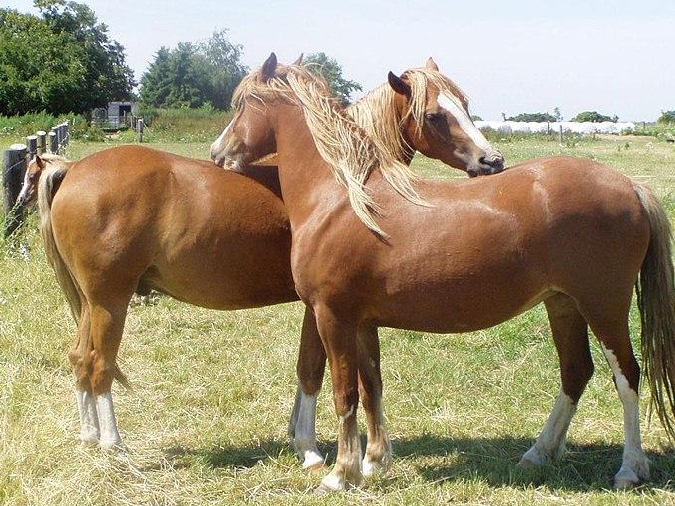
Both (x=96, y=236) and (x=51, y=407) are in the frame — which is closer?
(x=96, y=236)

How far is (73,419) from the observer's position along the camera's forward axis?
4.58 meters

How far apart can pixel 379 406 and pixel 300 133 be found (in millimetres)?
1570

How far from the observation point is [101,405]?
4195 mm

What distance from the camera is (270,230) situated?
4.14 meters

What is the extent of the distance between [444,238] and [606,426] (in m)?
1.90

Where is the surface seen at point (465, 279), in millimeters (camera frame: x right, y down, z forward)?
(615, 125, 3490)

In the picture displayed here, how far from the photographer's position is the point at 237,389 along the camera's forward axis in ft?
17.1

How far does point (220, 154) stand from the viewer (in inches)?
165

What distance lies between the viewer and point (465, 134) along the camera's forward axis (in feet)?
12.8

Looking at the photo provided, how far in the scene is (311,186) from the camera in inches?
154

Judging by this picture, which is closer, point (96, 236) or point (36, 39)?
point (96, 236)

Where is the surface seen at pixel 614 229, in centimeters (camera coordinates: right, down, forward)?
(130, -11, 342)

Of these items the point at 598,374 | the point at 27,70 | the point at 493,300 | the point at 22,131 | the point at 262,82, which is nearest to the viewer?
the point at 493,300

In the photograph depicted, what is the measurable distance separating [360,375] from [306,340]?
42cm

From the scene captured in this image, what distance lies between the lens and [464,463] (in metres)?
4.17

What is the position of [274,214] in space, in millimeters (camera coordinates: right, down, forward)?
(-360, -217, 4163)

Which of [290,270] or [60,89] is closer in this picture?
[290,270]

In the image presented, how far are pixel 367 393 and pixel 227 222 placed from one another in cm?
122

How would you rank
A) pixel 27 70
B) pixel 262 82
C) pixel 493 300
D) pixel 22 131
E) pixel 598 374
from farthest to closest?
pixel 27 70 > pixel 22 131 > pixel 598 374 > pixel 262 82 > pixel 493 300

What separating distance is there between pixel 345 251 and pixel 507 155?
79.6 feet

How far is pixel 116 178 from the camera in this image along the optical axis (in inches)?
159

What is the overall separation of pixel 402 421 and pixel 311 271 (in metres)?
1.60
